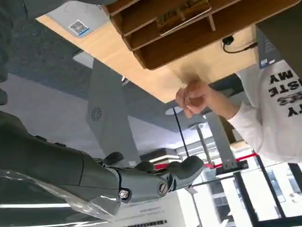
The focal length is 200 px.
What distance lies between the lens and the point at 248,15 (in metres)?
0.243

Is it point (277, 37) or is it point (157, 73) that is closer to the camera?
point (277, 37)

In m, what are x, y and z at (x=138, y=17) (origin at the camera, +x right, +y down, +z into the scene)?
(-0.016, -0.113, 0.240)

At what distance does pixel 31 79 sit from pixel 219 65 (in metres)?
1.488

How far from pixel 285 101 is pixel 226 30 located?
2.099 feet

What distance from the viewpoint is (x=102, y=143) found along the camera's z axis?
46.48 inches

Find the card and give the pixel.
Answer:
[186,96]

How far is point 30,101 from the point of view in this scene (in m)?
1.795

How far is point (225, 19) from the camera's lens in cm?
25.2

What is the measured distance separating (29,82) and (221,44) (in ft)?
5.132

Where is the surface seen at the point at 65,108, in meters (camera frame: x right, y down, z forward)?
(-0.894, -0.057, 2.090)

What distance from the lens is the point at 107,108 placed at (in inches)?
50.62

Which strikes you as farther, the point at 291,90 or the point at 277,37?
the point at 291,90

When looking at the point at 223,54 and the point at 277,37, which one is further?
the point at 223,54

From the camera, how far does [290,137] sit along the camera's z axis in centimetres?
73.5

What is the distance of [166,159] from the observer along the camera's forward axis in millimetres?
5229

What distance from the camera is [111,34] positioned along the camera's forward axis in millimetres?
386

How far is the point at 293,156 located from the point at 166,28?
76.5cm
